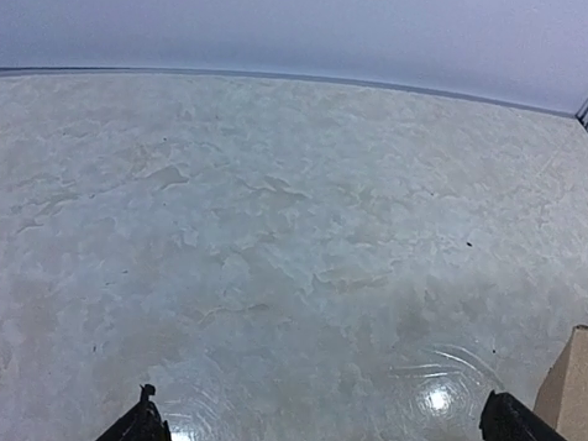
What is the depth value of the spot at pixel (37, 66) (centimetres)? 52.6 centimetres from the camera.
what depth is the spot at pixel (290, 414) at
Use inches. Roughly 12.1 inches from the viewpoint.
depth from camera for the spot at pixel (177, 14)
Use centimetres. The depth is 51.9 centimetres.
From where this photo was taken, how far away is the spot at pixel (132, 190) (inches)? It's roughly 16.1 inches from the lens.
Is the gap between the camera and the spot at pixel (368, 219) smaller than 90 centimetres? Yes.
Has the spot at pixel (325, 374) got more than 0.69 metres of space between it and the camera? No.
